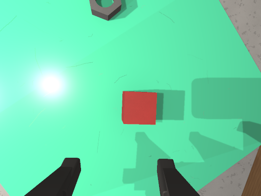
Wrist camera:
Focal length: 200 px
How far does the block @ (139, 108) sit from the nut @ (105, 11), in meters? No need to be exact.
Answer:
0.13
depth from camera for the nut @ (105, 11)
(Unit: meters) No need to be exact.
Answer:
0.25
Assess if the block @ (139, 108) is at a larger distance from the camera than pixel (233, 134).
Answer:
no
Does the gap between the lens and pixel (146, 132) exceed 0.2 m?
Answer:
yes
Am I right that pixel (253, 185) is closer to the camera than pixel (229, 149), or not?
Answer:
no
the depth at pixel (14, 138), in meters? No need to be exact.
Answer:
0.27
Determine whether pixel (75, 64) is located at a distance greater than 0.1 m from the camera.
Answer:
yes
